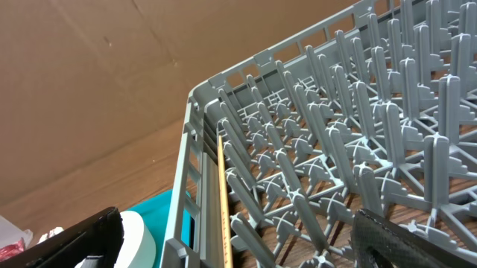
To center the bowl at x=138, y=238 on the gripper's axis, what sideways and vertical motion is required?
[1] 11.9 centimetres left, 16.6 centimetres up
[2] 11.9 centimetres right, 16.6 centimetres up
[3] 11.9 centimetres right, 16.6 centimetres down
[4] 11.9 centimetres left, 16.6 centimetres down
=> 4
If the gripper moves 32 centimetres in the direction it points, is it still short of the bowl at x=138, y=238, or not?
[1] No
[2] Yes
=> 1
